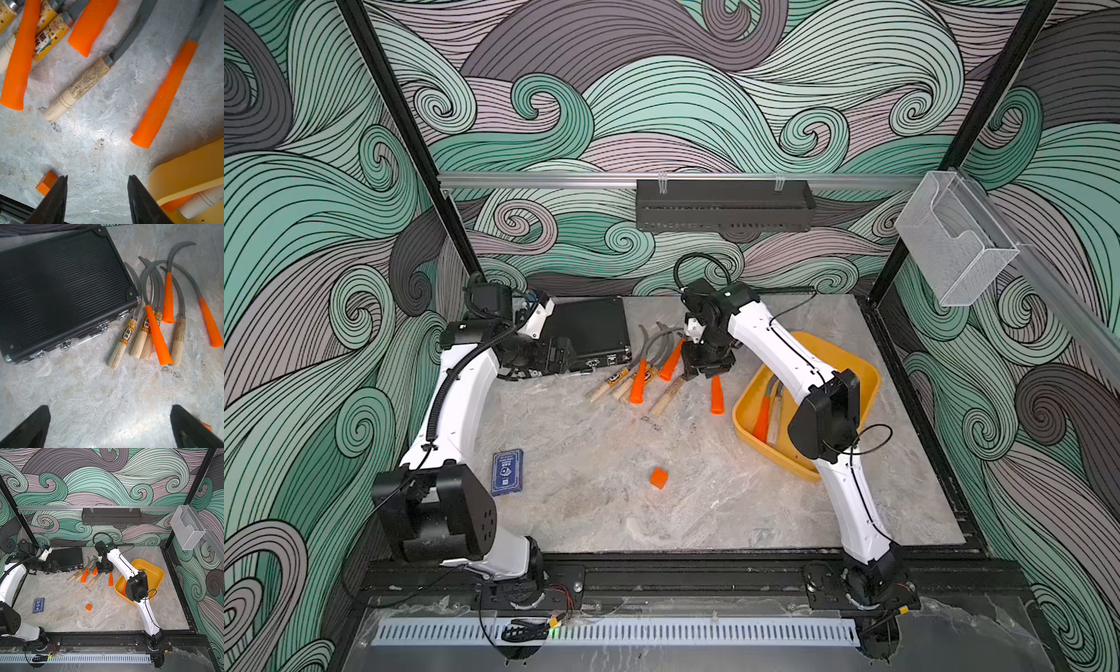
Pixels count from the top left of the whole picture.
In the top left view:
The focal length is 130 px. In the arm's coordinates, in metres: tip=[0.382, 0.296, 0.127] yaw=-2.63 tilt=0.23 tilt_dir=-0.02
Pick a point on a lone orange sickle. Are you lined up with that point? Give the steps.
Lone orange sickle: pixel (163, 93)
Going straight down, the gripper lands at: (110, 117)
Offset right in the image ≈ 0.068 m
Offset up in the image ≈ 0.044 m
Image right, in the arm's axes = (cos(yaw), sin(yaw)) = (cos(-2.63), sin(-2.63)) = (-0.872, -0.490)
Image up, in the arm's axes = (-sin(yaw), cos(yaw)) = (0.490, -0.872)
Move = offset right × image right + offset up × image up = 0.068 × (-0.872, -0.490) + 0.044 × (0.490, -0.872) = (-0.038, -0.072) m
New position = tip + move = (0.382, 0.296) + (-0.038, -0.072) = (0.344, 0.224) m
Length of the move = √((-0.038)² + (-0.072)²) = 0.081 m
Lined up (within 0.02 m)? 0.081 ≥ 0.02, so no
